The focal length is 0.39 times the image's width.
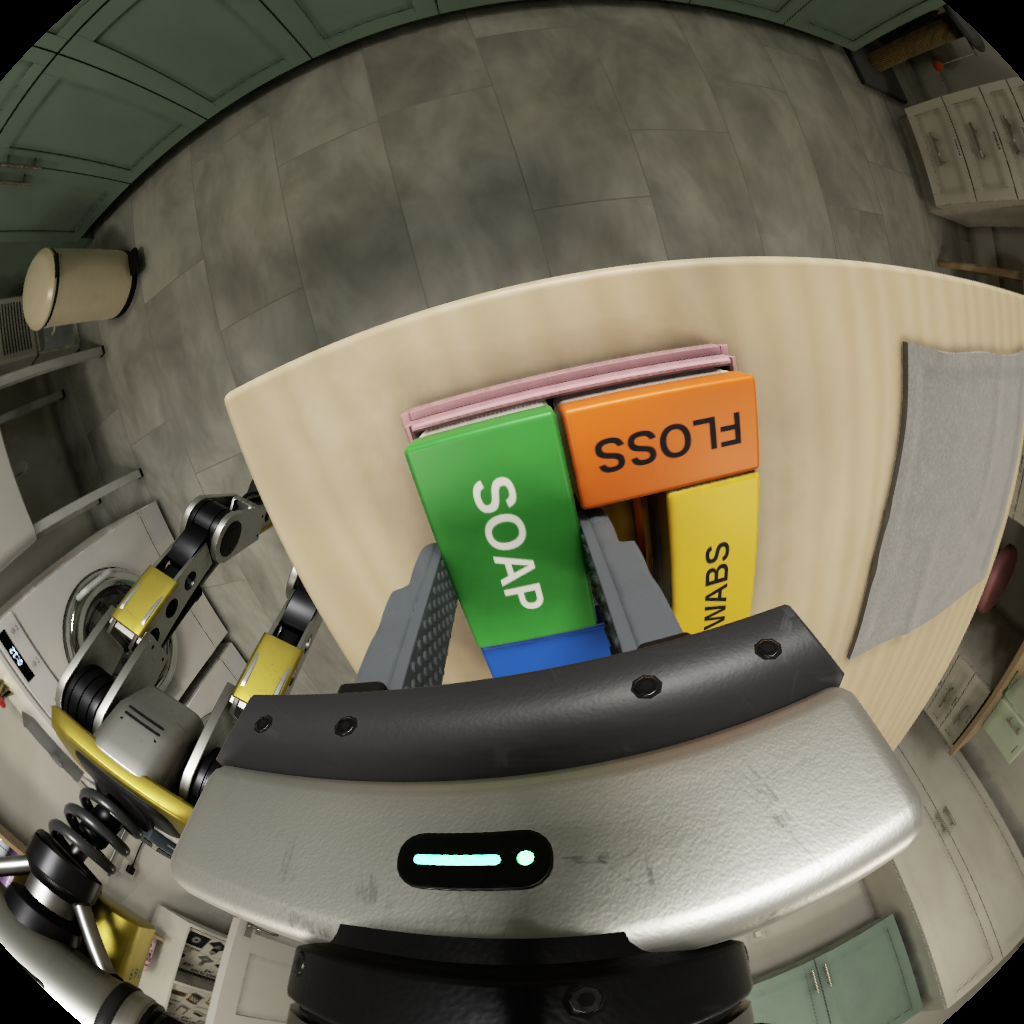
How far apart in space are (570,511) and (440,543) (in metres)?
0.045

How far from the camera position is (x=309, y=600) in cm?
57.4

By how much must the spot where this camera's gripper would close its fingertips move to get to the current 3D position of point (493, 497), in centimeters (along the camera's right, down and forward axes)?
(-0.7, -1.9, -2.4)

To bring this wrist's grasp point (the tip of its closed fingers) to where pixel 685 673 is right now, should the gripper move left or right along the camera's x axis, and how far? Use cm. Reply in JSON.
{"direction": "right", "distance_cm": 2.5}

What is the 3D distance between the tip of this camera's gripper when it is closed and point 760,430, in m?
0.128

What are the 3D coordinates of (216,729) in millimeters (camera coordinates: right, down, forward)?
(-390, 287, 376)

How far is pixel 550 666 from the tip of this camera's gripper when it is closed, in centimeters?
5.5

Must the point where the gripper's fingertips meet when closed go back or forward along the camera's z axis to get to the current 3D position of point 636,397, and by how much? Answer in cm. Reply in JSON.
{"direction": "back", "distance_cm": 3.5}

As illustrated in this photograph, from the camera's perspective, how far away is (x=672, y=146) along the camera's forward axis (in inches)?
26.62

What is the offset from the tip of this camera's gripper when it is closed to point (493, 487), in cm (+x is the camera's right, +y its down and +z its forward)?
(-0.7, -2.2, -2.6)

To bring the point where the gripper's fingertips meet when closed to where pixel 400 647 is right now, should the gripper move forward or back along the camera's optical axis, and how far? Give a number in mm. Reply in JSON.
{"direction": "back", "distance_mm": 55}

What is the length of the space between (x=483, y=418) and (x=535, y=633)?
0.272ft

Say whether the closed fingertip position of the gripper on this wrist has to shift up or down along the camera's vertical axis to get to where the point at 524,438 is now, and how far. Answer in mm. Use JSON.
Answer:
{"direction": "up", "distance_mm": 36}

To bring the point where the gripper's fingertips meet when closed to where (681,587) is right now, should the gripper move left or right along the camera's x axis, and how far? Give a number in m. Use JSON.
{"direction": "right", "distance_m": 0.065}

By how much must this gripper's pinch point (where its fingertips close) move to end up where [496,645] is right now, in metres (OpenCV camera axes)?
(-0.008, 0.040, 0.006)

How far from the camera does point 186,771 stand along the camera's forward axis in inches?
12.13

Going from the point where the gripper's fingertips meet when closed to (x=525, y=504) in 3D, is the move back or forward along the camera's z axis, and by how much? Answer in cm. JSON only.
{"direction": "back", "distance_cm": 2.3}

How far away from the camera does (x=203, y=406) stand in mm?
954

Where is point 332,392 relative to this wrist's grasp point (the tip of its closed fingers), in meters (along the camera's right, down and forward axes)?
(-0.079, -0.066, 0.005)

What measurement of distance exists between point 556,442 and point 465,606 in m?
0.069
